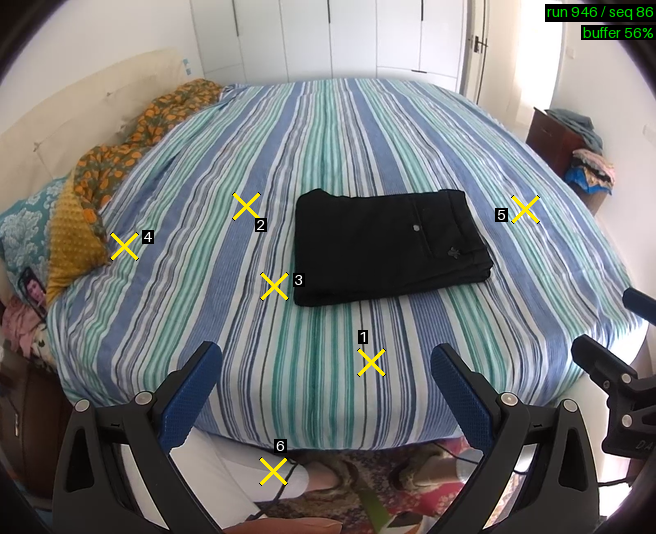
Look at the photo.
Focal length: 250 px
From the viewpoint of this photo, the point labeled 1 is 29.3 cm away.
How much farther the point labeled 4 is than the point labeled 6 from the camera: 14.4 cm.
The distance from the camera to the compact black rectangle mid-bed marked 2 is 51.7 cm.
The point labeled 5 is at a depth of 47.1 cm.
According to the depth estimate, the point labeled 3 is 38.4 cm from the camera.
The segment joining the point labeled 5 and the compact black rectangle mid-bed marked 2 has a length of 66.8 cm.
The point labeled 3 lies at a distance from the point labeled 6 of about 32.6 cm.
